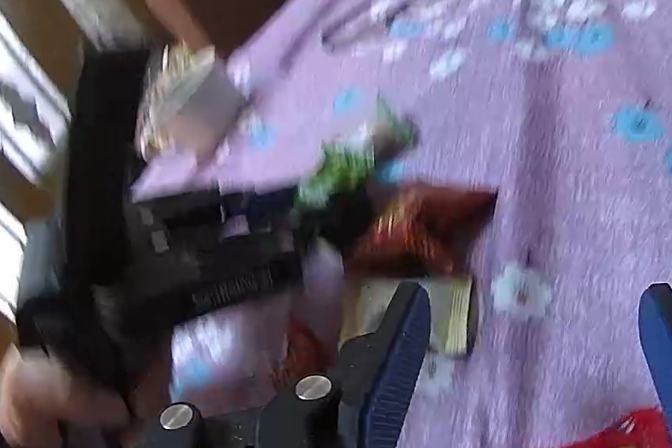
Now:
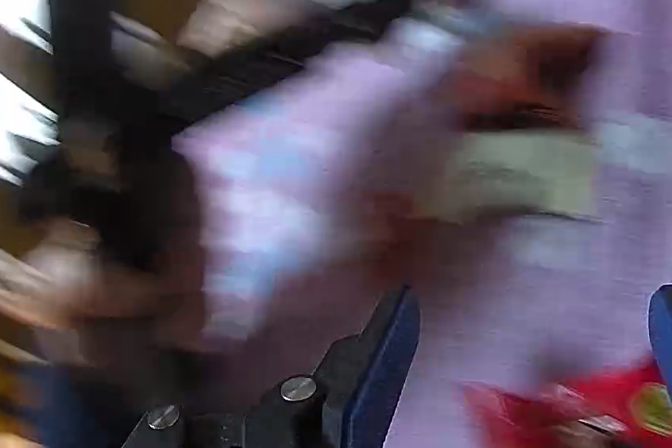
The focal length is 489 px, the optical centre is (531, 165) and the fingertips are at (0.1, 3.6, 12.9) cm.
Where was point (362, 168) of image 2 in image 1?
[277, 303]
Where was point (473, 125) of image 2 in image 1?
[375, 269]
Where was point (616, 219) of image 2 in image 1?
[495, 356]
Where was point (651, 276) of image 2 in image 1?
[526, 403]
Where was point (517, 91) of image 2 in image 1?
[412, 246]
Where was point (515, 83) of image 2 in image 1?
[410, 238]
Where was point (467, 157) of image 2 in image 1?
[370, 297]
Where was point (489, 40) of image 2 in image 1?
[390, 188]
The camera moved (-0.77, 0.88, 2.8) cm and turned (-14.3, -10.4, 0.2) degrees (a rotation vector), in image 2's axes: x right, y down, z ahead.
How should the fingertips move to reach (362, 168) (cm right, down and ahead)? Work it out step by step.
Match in image 1: (277, 303)
Lens distortion: too large to triangulate
Depth by eye ≈ 22.1 cm
Right of the camera ≈ -8.0 cm
Down from the camera ≈ 0.1 cm
Offset = (right, down, depth) − fingertips = (-8.0, 0.1, 22.1) − (0.1, 3.6, 12.9) = (-8.1, -3.5, 9.2) cm
Between the fingers? no
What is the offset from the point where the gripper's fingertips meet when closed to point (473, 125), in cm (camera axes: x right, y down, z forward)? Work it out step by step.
Match in image 1: (375, 269)
Lens distortion: too large to triangulate
Depth by eye ≈ 17.8 cm
Right of the camera = (x − centre x) × depth / focal length = (473 − 531) × 17.8 / 489 = -2.1 cm
Down from the camera = (y − centre y) × depth / focal length = (125 − 165) × 17.8 / 489 = -1.5 cm
Offset = (right, down, depth) − fingertips = (-2.1, -1.5, 17.8) − (0.1, 3.6, 12.9) = (-2.2, -5.1, 4.9) cm
Between the fingers? no
